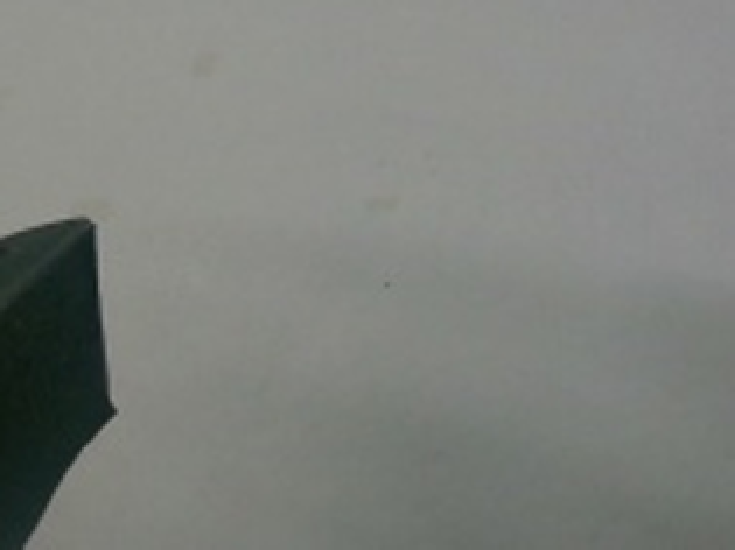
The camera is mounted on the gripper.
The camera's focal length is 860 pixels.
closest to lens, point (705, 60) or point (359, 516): point (359, 516)
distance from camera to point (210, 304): 155 millimeters
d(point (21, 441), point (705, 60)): 144 millimeters
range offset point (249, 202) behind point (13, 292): 90 millimeters
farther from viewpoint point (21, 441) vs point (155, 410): point (155, 410)
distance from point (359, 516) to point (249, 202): 65 millimeters
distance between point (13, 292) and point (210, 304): 79 millimeters
